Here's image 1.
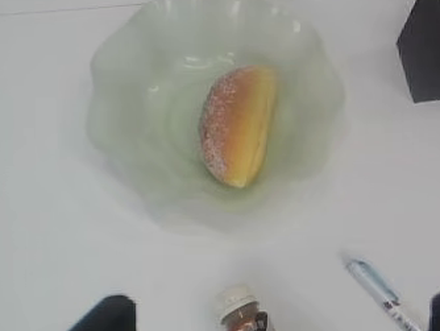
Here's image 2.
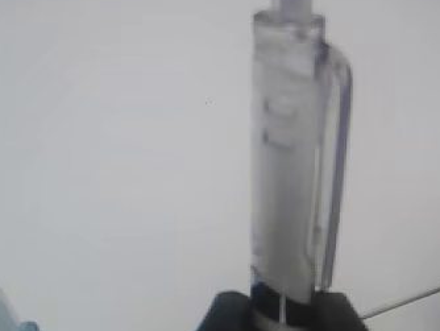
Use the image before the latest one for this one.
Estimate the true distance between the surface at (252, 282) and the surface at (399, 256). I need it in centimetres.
13.1 cm
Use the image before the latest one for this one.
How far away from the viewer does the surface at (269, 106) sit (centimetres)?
56.0 cm
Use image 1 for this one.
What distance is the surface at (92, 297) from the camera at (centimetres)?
53.7 cm
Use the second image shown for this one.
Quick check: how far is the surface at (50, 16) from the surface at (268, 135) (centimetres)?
63.9 cm
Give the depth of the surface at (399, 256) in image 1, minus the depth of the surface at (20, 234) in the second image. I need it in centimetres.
16.5 cm
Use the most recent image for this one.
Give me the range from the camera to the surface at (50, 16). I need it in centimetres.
69.6 cm
